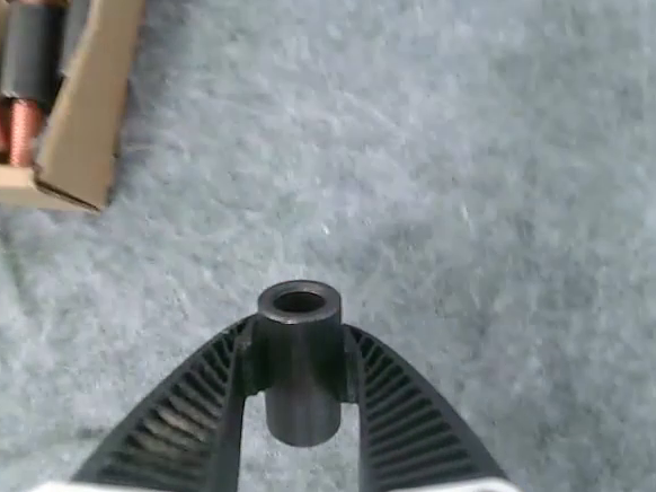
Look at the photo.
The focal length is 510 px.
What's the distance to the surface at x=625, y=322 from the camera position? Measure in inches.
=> 6.7 in or so.
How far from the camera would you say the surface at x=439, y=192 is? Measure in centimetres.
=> Its depth is about 18.1 cm.
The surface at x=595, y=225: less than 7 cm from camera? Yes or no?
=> No.
